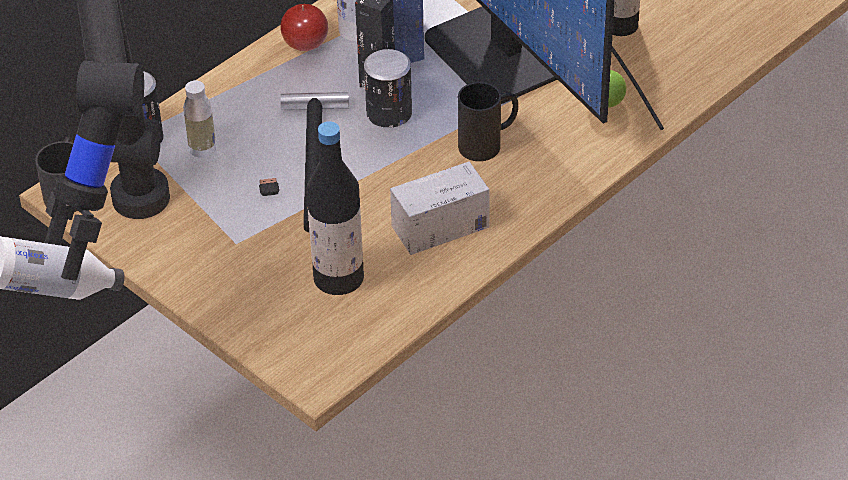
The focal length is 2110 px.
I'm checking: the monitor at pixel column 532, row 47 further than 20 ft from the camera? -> no
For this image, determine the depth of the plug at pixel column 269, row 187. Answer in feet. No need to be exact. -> 11 ft
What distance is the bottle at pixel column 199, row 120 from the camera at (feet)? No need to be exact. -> 11 ft
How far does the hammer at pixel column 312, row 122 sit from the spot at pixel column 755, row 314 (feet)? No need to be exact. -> 4 ft
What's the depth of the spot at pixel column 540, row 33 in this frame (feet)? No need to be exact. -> 11 ft
